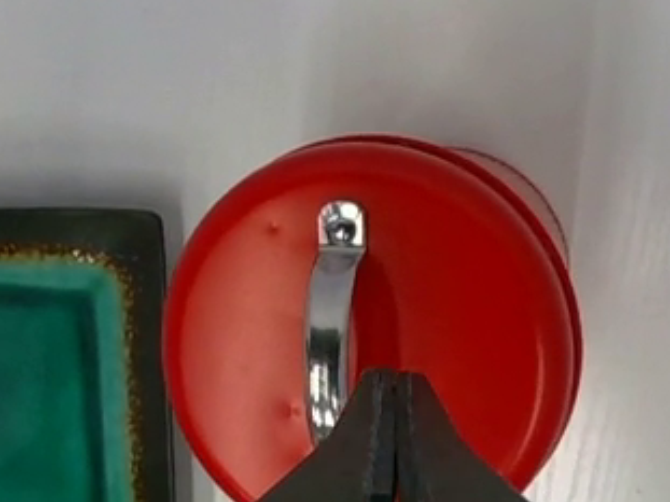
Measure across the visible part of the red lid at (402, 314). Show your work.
Actual size: about 10.3 cm
Opposite edges: (165, 328), (573, 305)
Size in pixels = sqrt((573 - 165)^2 + (328 - 305)^2) = 409 px
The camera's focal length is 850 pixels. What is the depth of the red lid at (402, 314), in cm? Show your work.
Distance = focal length * actual size / size in pixels = 850 * 10.3 / 409 = 21.4 cm
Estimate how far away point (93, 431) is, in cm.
39.7
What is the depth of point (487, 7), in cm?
34.6
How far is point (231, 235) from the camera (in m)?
0.21
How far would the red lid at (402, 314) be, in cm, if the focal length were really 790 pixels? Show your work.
Distance = focal length * actual size / size in pixels = 790 * 10.3 / 409 = 19.9 cm
